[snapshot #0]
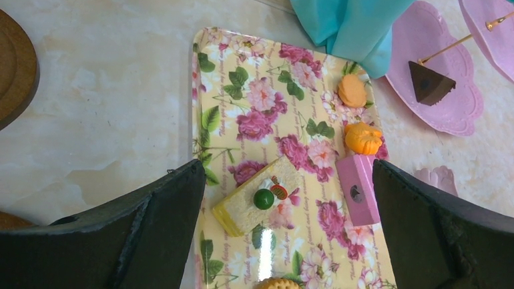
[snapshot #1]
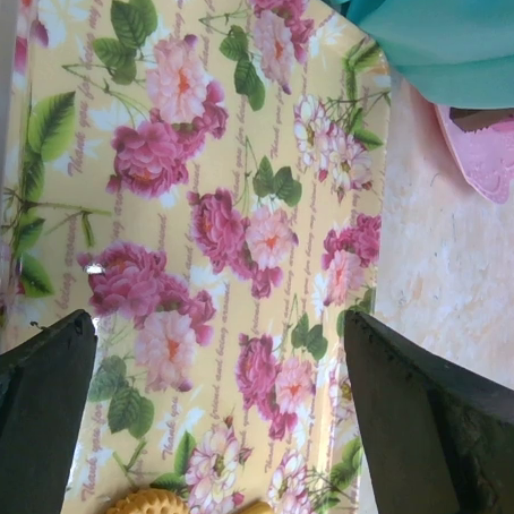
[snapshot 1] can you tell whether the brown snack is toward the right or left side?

left

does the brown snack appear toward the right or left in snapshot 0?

right

